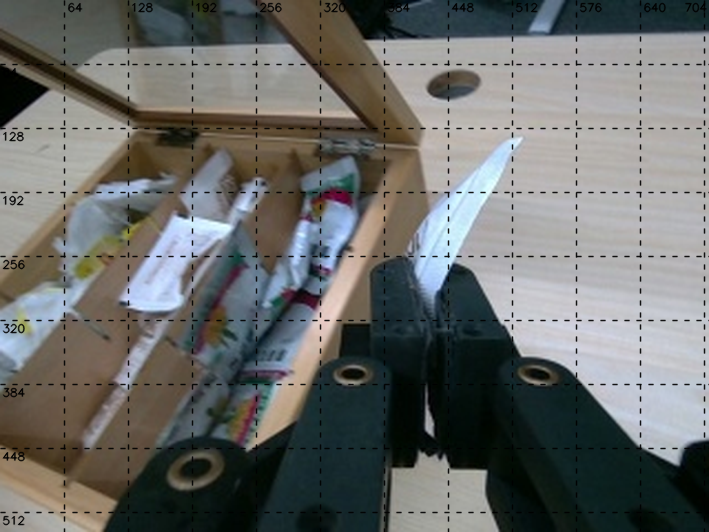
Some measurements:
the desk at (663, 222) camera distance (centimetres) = 29.7
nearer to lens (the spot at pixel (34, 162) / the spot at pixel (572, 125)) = spot at pixel (572, 125)
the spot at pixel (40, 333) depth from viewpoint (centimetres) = 27.2
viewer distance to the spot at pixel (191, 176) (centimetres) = 32.1
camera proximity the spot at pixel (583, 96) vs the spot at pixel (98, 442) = spot at pixel (98, 442)
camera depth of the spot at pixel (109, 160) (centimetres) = 35.8
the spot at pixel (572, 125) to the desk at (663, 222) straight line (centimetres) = 11.5
